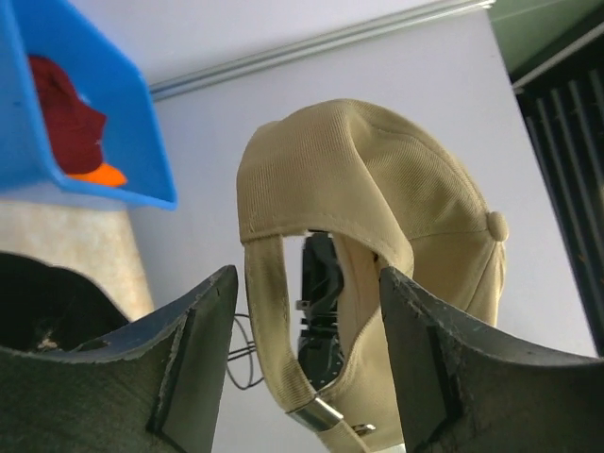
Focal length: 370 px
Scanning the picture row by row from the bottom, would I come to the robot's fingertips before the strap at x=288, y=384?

no

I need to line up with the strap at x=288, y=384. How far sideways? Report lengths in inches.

0.3in left

